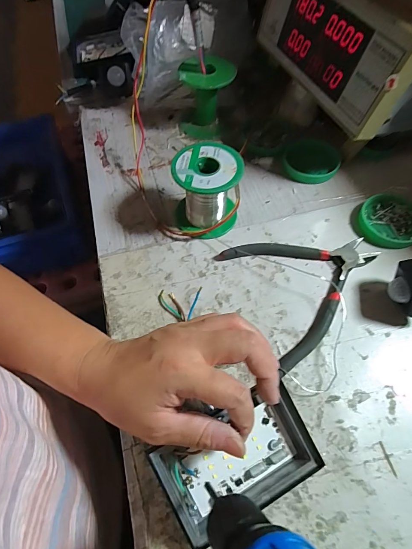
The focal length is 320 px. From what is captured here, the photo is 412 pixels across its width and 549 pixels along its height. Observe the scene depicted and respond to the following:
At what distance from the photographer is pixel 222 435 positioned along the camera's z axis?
19.8 centimetres

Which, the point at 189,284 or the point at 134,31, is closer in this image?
the point at 189,284

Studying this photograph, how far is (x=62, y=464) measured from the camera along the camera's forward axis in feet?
0.739

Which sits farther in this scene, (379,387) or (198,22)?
(198,22)

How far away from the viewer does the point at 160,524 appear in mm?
221

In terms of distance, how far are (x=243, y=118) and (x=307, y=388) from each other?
358mm

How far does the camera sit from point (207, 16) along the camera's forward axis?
0.436 meters

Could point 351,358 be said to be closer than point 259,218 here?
Yes

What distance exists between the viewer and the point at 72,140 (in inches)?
33.15

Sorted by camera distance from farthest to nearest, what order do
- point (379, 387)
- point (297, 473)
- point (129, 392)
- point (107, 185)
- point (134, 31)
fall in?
point (134, 31) → point (107, 185) → point (379, 387) → point (297, 473) → point (129, 392)

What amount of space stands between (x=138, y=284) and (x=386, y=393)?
0.243m

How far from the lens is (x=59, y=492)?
0.717 feet

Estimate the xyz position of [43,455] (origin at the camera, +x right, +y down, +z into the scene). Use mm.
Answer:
(-111, 125, 205)

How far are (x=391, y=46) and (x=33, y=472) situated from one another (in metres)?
0.429

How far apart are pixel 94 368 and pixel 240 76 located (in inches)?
18.36

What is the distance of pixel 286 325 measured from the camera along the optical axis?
301 mm

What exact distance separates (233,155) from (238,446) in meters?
0.256

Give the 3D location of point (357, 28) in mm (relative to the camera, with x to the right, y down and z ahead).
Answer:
(136, -222, 306)

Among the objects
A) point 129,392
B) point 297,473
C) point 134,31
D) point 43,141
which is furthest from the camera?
point 43,141

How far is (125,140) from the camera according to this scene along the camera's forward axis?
1.426ft

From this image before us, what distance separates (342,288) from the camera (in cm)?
31.4

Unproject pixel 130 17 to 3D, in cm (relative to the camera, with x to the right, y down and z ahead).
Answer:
(-10.6, -35.2, 44.5)

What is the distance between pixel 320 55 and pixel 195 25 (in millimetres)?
135
